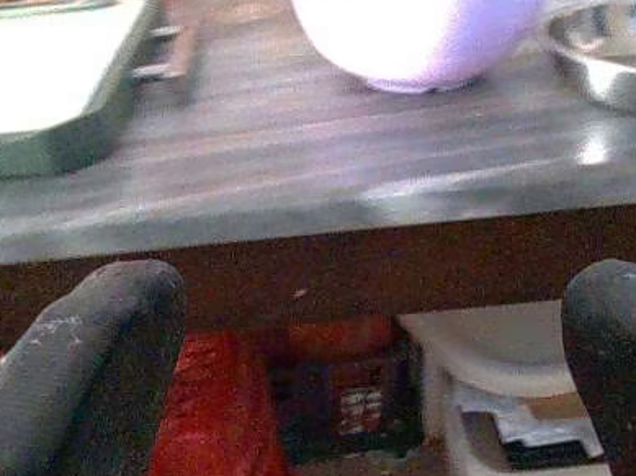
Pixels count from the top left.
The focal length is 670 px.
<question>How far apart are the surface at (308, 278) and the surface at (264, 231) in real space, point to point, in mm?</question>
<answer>Somewhere around 29 millimeters.</answer>
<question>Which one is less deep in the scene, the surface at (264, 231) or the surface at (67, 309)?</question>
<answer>The surface at (67, 309), I think.</answer>
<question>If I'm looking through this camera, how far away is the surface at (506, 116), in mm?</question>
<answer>Approximately 321 millimeters.</answer>
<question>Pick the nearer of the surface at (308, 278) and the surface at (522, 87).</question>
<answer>Should be the surface at (308, 278).</answer>
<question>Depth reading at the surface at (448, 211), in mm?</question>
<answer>280 millimeters, roughly.</answer>
